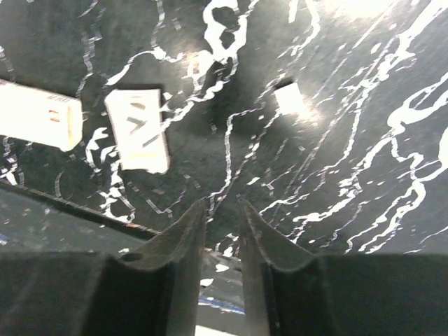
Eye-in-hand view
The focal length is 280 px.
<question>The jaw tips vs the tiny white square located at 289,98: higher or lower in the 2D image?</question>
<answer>lower</answer>
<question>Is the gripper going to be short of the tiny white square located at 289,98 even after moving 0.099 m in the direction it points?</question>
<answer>no</answer>
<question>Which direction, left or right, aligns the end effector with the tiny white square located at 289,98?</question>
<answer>right</answer>
